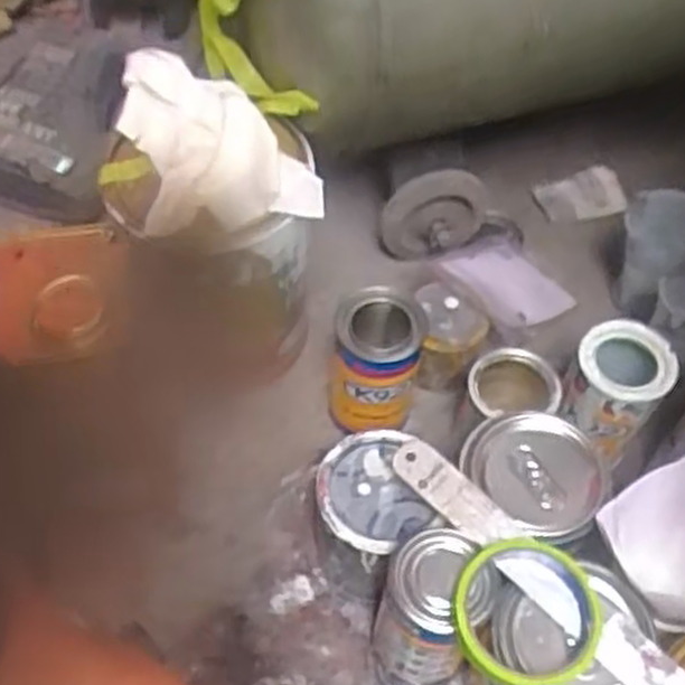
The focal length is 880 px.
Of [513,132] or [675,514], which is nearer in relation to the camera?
[675,514]

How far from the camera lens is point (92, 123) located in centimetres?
92.9

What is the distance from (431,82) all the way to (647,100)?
329 mm

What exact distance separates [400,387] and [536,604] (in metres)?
0.226

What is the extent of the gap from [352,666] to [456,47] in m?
0.477

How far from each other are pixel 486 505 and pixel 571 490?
7.6 cm

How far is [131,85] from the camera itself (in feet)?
2.225

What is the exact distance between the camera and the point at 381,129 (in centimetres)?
71.4

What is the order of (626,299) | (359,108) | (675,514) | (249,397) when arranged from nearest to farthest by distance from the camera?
(675,514) < (359,108) < (249,397) < (626,299)

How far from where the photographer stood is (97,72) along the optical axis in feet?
3.071

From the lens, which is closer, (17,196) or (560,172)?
(17,196)

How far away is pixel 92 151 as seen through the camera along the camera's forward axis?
914mm

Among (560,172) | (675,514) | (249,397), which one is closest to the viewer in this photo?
(675,514)

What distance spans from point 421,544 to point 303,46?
1.238ft

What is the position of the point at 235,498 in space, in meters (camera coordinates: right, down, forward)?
(-0.094, 0.138, 0.763)

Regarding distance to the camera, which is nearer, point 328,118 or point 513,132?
point 328,118

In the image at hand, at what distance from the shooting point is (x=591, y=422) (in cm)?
72.9

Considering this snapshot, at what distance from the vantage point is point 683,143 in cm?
99.1

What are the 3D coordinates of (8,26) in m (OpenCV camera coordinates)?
(-0.404, -0.379, 1.076)

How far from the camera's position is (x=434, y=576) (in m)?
0.589

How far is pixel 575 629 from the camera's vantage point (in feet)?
1.884

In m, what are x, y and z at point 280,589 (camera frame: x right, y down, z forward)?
(-0.052, 0.206, 0.720)

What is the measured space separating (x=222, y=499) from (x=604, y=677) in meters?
0.344
